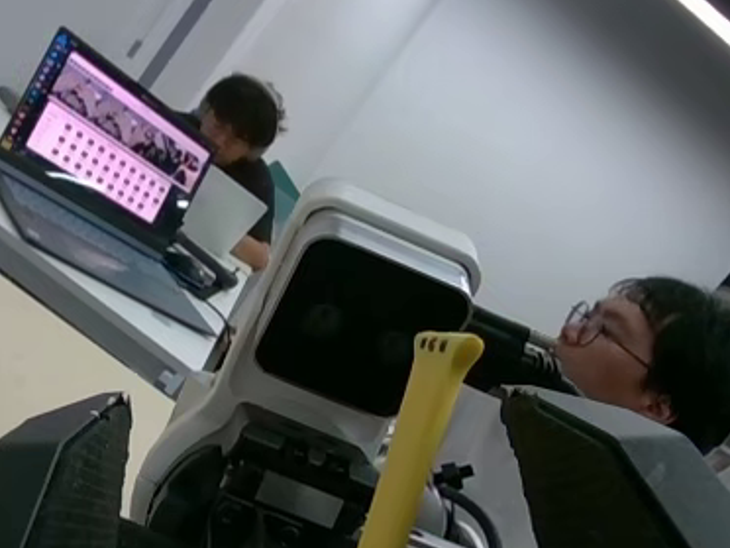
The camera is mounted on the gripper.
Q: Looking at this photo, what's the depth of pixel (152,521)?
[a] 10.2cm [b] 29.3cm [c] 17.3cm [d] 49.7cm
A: c
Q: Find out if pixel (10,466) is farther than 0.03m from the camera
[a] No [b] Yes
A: b
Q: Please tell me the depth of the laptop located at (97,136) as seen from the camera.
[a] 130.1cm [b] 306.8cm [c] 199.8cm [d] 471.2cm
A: a
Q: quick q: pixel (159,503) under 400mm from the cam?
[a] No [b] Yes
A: b
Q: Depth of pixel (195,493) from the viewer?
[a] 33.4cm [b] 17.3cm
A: b
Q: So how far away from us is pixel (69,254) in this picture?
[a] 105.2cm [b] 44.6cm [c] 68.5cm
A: a
